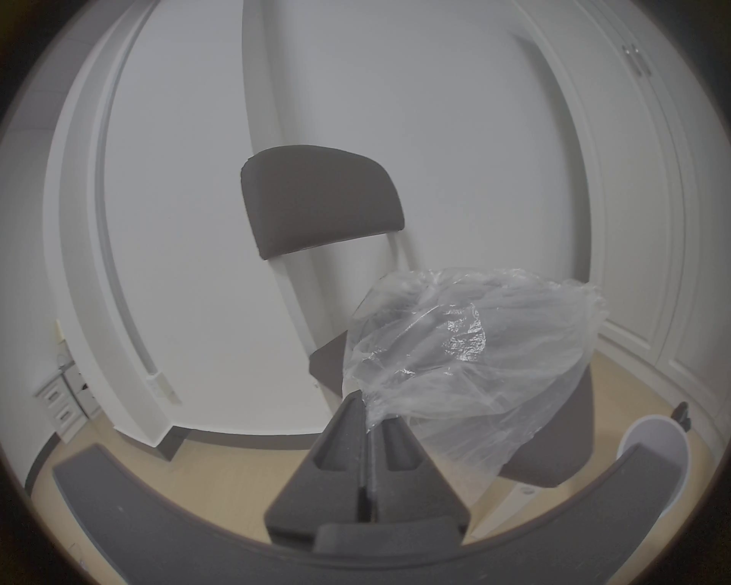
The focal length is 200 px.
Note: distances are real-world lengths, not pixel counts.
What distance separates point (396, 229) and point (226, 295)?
0.445 metres

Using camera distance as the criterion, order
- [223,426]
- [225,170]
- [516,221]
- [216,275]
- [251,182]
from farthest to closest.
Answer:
[516,221] → [223,426] → [216,275] → [225,170] → [251,182]

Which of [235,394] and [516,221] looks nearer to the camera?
[235,394]

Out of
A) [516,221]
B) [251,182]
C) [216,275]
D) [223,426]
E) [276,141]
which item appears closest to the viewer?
[251,182]

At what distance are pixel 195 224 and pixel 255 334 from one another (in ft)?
0.965

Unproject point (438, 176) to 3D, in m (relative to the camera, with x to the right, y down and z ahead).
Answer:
(0.255, -0.401, 0.594)

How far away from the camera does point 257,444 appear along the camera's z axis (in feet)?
1.731

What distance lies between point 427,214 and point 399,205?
189mm

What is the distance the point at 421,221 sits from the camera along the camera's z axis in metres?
0.637

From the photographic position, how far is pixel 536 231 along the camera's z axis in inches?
25.92

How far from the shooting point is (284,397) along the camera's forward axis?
0.472 m

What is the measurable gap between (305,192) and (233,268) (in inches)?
9.05

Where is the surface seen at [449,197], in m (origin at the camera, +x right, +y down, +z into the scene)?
(0.298, -0.337, 0.616)

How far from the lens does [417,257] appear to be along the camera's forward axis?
2.204ft

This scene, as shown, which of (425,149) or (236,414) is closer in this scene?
(236,414)

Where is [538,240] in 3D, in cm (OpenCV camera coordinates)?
(76.3, -23.1, 67.1)

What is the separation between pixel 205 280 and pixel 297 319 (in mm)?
278

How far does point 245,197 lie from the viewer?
0.830 feet

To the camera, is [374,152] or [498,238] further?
[498,238]

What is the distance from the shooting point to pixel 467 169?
23.07 inches

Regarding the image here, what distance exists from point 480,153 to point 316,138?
0.589 metres

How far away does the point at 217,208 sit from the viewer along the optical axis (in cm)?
33.8

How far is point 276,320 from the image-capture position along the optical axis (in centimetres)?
41.1
